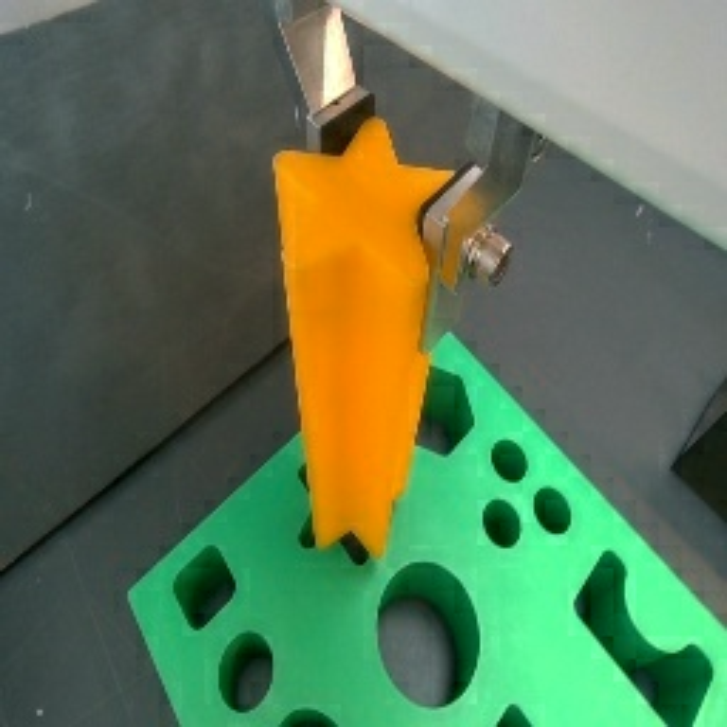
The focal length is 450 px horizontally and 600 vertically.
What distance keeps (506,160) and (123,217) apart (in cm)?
27.4

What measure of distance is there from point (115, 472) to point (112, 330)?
2.88 inches

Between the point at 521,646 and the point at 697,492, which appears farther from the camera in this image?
the point at 697,492

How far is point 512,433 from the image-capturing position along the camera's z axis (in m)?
0.280

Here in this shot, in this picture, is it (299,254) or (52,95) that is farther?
(52,95)

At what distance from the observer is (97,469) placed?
0.298 metres

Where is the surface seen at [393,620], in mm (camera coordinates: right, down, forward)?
(23, 116, 271)

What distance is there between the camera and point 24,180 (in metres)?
0.266

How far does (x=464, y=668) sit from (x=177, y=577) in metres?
0.160

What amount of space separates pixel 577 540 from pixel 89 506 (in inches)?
12.27

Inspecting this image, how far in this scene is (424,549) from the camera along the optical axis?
245 millimetres

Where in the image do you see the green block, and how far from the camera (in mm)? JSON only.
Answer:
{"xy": [515, 597], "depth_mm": 235}

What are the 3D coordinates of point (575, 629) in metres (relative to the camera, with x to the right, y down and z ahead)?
(0.114, 0.102, 0.229)

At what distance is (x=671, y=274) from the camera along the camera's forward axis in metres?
0.421

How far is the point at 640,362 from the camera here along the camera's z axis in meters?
0.372

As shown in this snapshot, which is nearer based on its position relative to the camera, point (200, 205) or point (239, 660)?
point (239, 660)

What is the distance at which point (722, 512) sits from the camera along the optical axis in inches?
12.19

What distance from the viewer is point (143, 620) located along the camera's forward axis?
0.224 metres
